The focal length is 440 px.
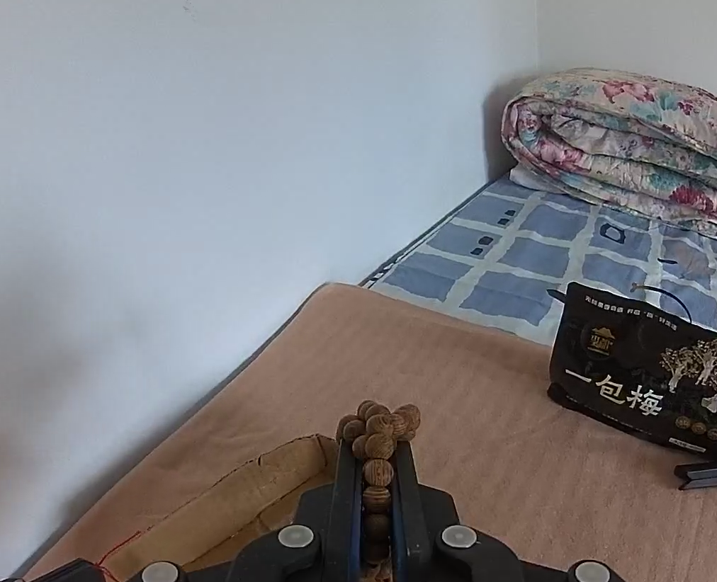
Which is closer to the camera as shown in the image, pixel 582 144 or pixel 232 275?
pixel 232 275

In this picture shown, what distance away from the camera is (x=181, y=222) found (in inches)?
16.78

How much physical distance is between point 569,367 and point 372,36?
0.533 metres

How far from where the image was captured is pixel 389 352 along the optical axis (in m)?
0.526

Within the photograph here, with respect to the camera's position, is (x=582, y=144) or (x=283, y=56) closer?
(x=283, y=56)

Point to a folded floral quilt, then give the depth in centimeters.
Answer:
(646,149), 78.6 centimeters

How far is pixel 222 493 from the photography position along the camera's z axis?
1.054 feet

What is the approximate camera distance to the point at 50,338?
329mm

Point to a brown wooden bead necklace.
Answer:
(377,432)

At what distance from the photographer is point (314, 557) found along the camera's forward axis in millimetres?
69

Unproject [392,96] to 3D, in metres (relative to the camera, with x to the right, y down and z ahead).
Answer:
(0.054, -0.319, 0.661)

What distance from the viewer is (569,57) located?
111.4 centimetres

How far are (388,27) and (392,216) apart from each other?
0.327m

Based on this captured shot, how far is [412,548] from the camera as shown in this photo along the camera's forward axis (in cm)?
7.1

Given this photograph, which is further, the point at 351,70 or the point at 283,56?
the point at 351,70

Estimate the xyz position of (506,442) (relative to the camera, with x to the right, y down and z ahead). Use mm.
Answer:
(148, 150, 399)

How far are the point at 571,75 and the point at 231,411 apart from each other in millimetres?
981

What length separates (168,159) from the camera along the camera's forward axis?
0.393 m

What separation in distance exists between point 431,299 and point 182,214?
37.5cm
